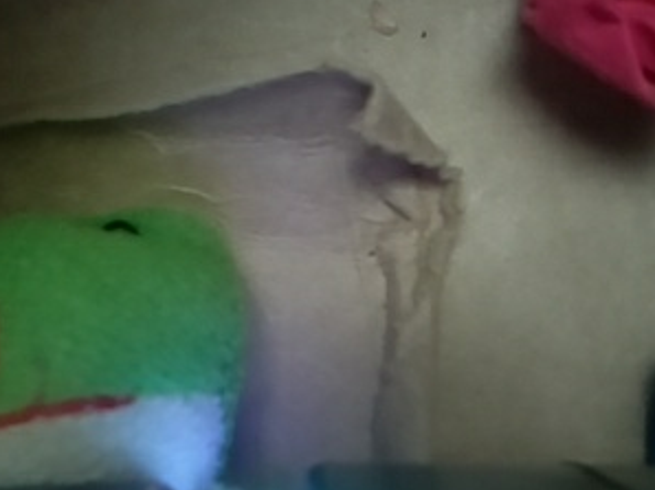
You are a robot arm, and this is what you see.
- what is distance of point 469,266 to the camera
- Close to 9.0 cm.
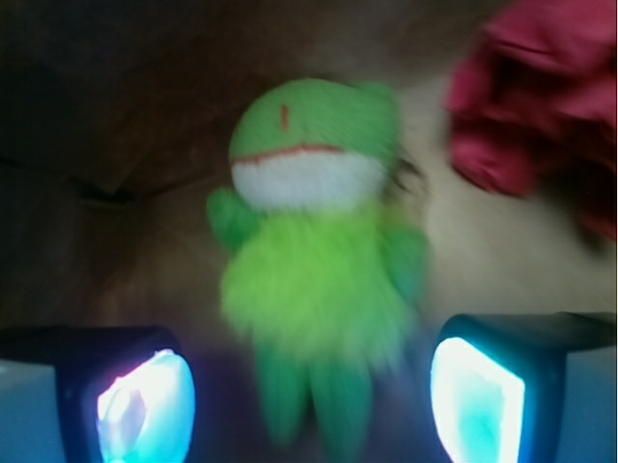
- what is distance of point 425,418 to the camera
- Close to 9.0 cm.
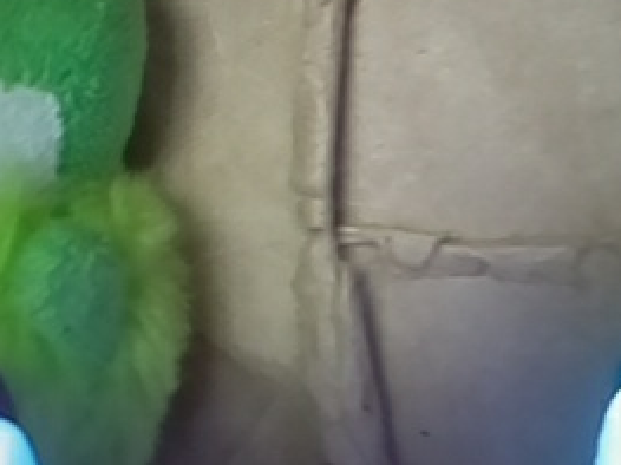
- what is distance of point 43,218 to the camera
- Close to 9.1 cm.
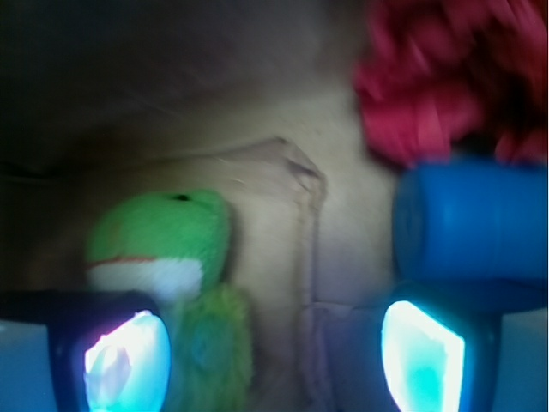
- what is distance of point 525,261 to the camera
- Close to 6.6 cm.
